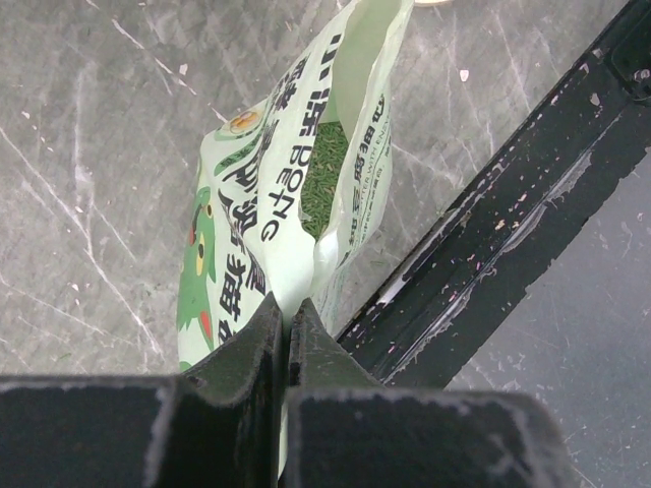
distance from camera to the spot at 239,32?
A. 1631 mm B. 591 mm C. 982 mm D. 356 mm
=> D.
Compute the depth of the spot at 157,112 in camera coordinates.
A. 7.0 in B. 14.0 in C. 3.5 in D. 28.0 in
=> B.
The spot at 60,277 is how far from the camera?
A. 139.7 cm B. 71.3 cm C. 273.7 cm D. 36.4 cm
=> D.
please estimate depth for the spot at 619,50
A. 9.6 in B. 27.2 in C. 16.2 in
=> C.
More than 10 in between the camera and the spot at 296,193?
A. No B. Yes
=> A.
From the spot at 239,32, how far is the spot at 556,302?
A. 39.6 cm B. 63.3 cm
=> A.
